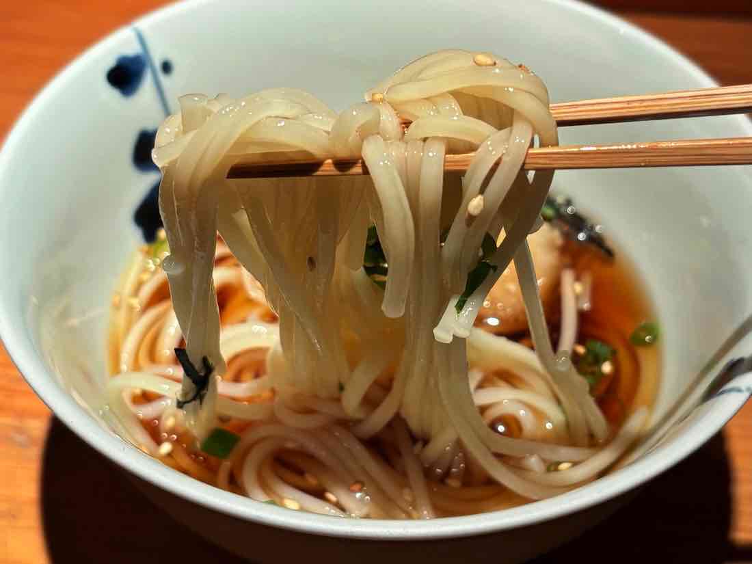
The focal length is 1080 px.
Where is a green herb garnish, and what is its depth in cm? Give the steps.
Pixel: (478, 271)
Opposite edges: (458, 313), (493, 238)
Size in the image = sqrt((493 - 458)^2 + (313 - 238)^2) = 83 px
Real size: about 1.3 cm
Depth = focal length * real size / size in the image = 1080 * 1.3 / 83 = 16.9 cm
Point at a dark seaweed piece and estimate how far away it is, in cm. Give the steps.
Pixel: (573, 223)
Opposite edges: (546, 202), (613, 253)
Size in the image = sqrt((613 - 546)^2 + (253 - 202)^2) = 84 px
Real size: about 2.0 cm
Depth = focal length * real size / size in the image = 1080 * 2.0 / 84 = 25.7 cm
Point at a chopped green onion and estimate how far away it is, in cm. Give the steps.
Pixel: (375, 258)
Opposite edges: (370, 226), (381, 287)
Size in the image = sqrt((381 - 370)^2 + (287 - 226)^2) = 62 px
Real size: about 1.1 cm
Depth = focal length * real size / size in the image = 1080 * 1.1 / 62 = 19.2 cm
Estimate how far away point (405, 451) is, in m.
0.209
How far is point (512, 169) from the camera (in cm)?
16.2
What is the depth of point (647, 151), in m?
0.163
